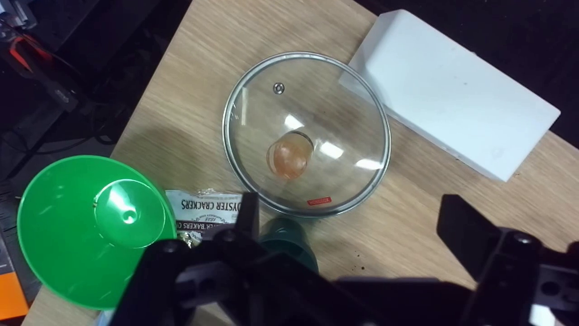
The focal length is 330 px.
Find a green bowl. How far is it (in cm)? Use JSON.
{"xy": [68, 231], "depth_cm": 35.6}
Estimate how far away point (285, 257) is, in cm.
9.6
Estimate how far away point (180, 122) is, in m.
0.372
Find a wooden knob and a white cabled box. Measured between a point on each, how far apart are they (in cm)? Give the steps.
Wooden knob: at (291, 156), depth ≈ 28.7 cm
White cabled box: at (452, 95), depth ≈ 29.8 cm
Offset in the image plane ≈ 15.5 cm
Depth offset = 29.8 - 28.7 = 1.1 cm
Distance = sqrt(offset in the image plane^2 + depth offset^2) = sqrt(15.5^2 + 1.1^2) = 15.5 cm
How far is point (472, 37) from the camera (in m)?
1.065
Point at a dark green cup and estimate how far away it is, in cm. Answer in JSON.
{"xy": [286, 232], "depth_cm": 33.1}
